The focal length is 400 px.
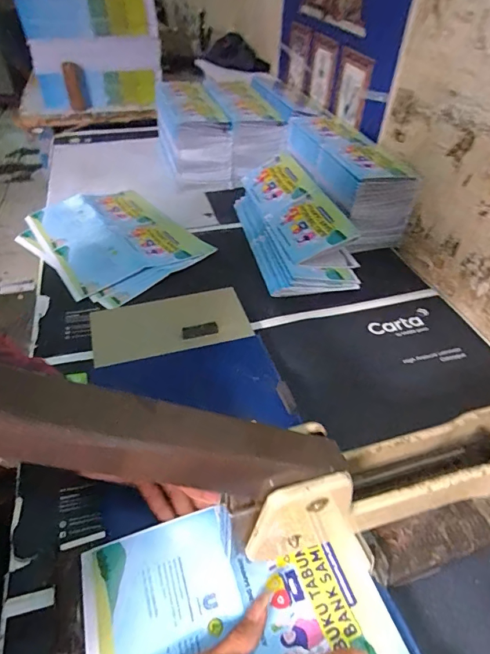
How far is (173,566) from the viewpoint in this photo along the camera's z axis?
1.013 feet

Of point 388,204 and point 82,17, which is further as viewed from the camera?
point 82,17

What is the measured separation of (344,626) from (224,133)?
2.805ft

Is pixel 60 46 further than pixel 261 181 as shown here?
Yes

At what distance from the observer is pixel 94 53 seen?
1.151 metres

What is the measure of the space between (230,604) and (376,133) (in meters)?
0.826

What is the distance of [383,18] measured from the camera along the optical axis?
30.64 inches

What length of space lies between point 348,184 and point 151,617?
0.634 meters

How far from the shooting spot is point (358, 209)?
2.220ft

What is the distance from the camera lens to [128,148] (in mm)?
1088

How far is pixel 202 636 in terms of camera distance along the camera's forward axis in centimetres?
27.6

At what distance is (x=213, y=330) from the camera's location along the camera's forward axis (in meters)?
0.523

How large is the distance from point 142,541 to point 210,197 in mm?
752

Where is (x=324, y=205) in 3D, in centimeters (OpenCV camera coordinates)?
(13.3, -20.0, 69.9)

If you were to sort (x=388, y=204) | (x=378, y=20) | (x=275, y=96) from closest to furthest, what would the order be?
(x=388, y=204) < (x=378, y=20) < (x=275, y=96)

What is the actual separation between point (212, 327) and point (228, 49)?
3.852 feet

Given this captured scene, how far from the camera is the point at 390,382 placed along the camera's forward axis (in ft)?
1.668

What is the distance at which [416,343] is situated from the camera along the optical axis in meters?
0.564

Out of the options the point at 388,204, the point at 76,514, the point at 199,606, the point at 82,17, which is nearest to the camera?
the point at 199,606

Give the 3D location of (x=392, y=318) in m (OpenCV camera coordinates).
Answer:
(0.214, -0.008, 0.593)

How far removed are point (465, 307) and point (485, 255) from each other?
0.081m

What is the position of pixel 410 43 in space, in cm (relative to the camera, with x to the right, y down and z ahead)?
(26.7, -45.4, 69.6)

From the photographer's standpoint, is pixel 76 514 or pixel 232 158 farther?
pixel 232 158
